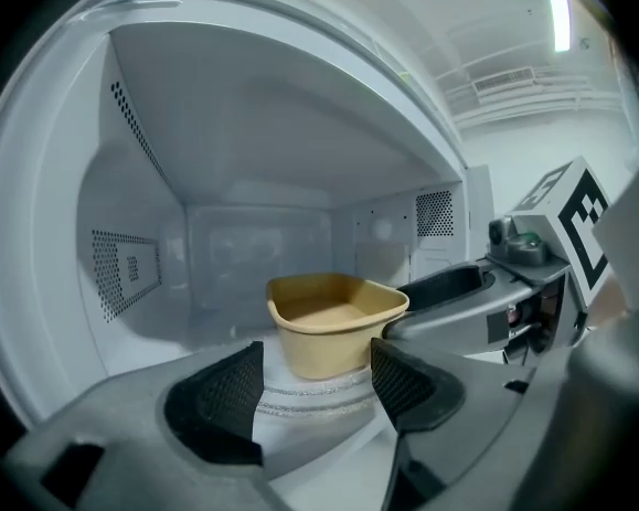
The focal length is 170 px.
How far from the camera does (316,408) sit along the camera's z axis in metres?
0.081

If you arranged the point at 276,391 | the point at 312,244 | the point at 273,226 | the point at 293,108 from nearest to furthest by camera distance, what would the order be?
the point at 293,108, the point at 276,391, the point at 273,226, the point at 312,244

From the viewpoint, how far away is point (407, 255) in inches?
8.82

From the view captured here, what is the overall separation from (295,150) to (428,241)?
0.628 ft

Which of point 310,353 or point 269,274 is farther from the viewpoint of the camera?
point 269,274

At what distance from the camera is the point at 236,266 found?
0.269 metres

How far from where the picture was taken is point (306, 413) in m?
0.078

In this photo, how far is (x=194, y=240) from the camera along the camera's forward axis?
22.4 cm

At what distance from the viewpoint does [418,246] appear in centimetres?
21.0

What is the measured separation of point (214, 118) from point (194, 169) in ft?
0.256

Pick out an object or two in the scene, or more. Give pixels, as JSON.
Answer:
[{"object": "glass turntable", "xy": [319, 398]}, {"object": "container", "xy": [336, 323]}]

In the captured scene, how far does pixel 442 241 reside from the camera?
7.21 inches

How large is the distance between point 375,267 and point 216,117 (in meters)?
0.273

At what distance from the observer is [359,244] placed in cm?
30.2

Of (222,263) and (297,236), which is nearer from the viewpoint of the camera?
(222,263)

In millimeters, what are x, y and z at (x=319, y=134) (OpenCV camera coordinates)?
(1, -82, 99)

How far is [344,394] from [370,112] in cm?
17.1

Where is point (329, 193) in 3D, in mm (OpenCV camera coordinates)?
(16, -99, 257)
